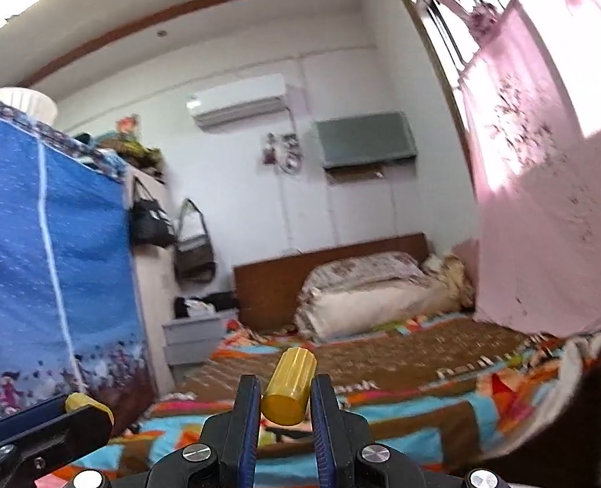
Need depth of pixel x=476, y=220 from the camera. 1.76 m.
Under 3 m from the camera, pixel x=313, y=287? Yep.
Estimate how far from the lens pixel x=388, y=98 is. 2.76 m.
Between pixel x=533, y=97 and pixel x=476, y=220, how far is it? 0.83 m.
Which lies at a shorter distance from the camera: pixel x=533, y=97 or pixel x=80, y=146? Pixel x=533, y=97.
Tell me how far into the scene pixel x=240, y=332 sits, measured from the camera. 2.16 m.
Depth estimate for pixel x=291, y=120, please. 2.78 m.
